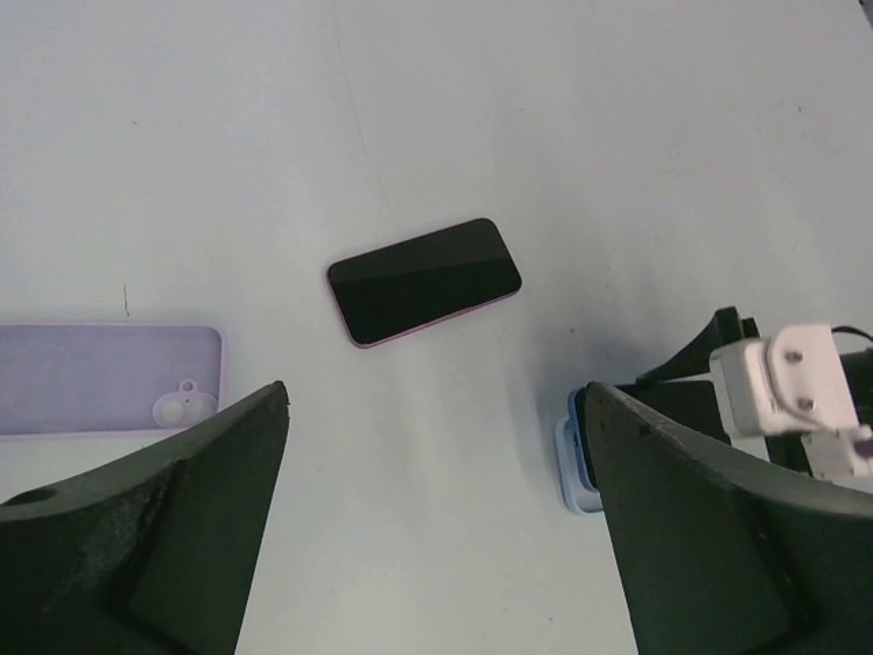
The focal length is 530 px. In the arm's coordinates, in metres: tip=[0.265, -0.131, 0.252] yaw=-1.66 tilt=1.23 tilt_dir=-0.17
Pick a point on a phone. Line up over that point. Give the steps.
Phone: at (396, 289)
Spot straight below the gripper: (361, 469)
Error right in the image ≈ 0.020 m
Error up in the image ≈ 0.135 m
Image right, in the arm's axes = (cos(yaw), sin(yaw)) = (cos(-1.66), sin(-1.66)) = (-0.089, -0.996)
Image up, in the arm's axes = (-sin(yaw), cos(yaw)) = (0.996, -0.089)
Move = error right × image right + error up × image up = 0.020 × (-0.089, -0.996) + 0.135 × (0.996, -0.089) = (0.133, -0.032) m
Goal = tip + move = (0.265, -0.131) + (0.133, -0.032) = (0.398, -0.163) m
Length of the move = √(0.133² + (-0.032)²) = 0.137 m
Lined up before moving (within 0.02 m)? 0.137 ≥ 0.02, so no
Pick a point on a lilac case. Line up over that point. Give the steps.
Lilac case: at (113, 375)
Spot straight below the gripper: (361, 469)
Error right in the image ≈ -0.168 m
Error up in the image ≈ 0.057 m
Image right, in the arm's axes = (cos(yaw), sin(yaw)) = (cos(-1.66), sin(-1.66)) = (-0.089, -0.996)
Image up, in the arm's axes = (-sin(yaw), cos(yaw)) = (0.996, -0.089)
Move = error right × image right + error up × image up = -0.168 × (-0.089, -0.996) + 0.057 × (0.996, -0.089) = (0.072, 0.162) m
Goal = tip + move = (0.265, -0.131) + (0.072, 0.162) = (0.337, 0.031) m
Length of the move = √(0.072² + 0.162²) = 0.177 m
Lined up before moving (within 0.02 m)? 0.177 ≥ 0.02, so no
